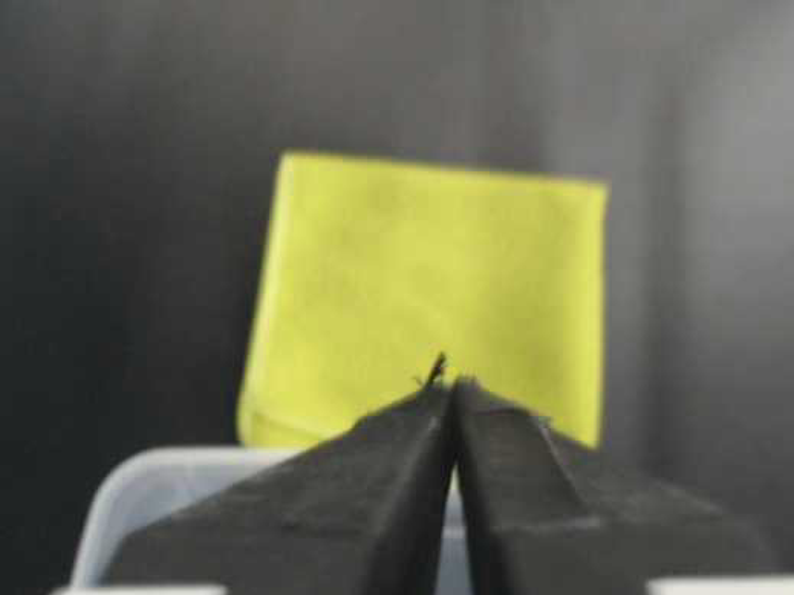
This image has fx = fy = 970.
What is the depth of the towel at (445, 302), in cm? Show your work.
Physical size: about 15.2 cm
Edges: (258, 300), (603, 305)
Size in pixels = sqrt((603 - 258)^2 + (305 - 300)^2) = 345 px
Distance from the camera = focal length * physical size / size in pixels = 970 * 15.2 / 345 = 42.7 cm
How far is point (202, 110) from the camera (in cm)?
45.6
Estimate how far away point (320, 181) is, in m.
0.444
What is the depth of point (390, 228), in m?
0.436
